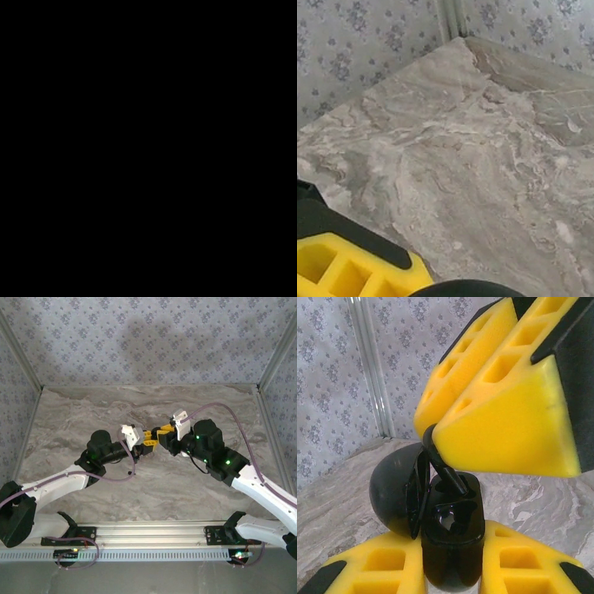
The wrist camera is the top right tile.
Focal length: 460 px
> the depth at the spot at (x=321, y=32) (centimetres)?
approximately 75 cm
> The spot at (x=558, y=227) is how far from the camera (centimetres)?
approximately 48 cm
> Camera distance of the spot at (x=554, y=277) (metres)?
approximately 0.44 m
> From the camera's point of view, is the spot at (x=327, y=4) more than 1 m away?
no
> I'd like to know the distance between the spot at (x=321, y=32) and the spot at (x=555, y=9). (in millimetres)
approximately 368 mm
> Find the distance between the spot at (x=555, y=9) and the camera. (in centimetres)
approximately 71 cm
